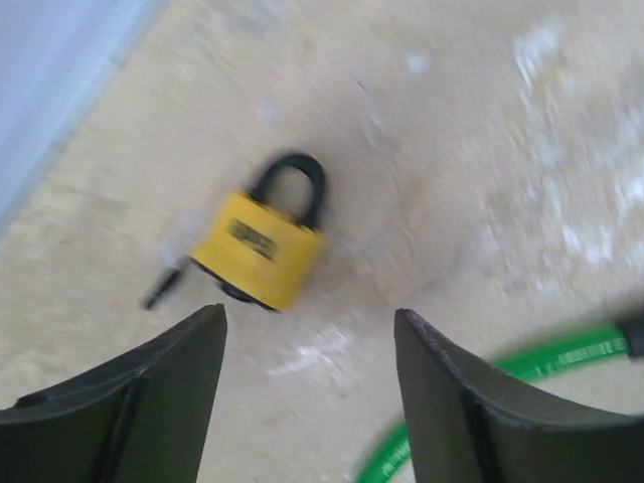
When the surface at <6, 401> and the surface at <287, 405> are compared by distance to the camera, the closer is the surface at <287, 405>.
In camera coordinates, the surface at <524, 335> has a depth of nineteen centimetres.
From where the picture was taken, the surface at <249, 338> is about twenty-one centimetres away.
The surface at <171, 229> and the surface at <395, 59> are thirteen centimetres apart.
